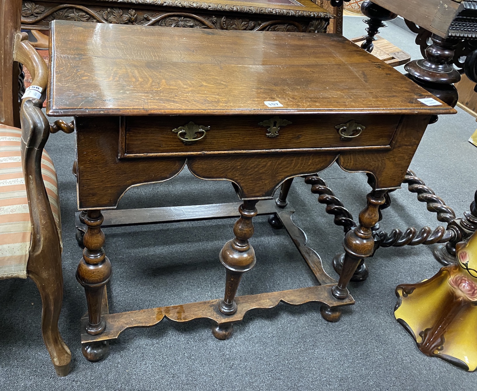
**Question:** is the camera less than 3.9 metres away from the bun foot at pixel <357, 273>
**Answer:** yes

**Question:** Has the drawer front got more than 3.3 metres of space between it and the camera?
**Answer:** no

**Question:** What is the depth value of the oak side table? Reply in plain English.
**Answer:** The oak side table sits about 1.38 metres away.

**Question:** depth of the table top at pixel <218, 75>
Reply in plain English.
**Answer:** It's roughly 1.45 metres from the lens.

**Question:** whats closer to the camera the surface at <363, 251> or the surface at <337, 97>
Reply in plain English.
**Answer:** The surface at <337, 97>, by the look of it.

